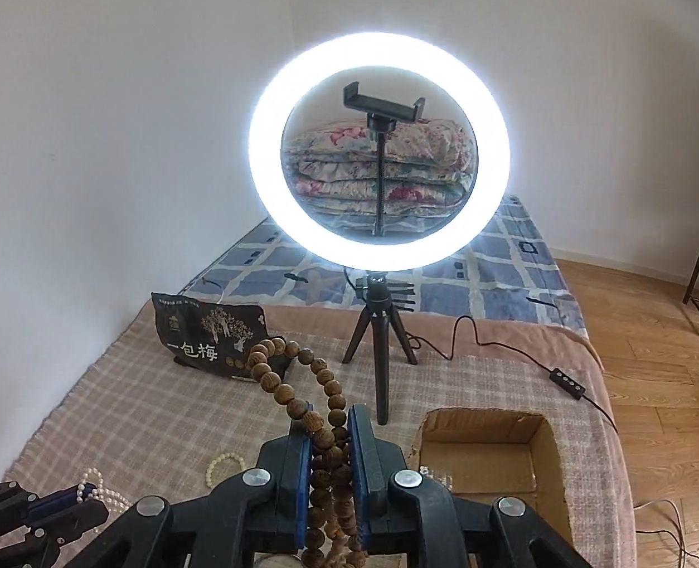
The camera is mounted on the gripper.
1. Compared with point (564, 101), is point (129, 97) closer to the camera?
Yep
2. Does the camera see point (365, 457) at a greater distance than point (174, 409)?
Nope
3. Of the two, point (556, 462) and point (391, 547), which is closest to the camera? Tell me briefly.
Point (391, 547) is closest.
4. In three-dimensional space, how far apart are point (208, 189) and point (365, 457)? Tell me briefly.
1.019 m or so.
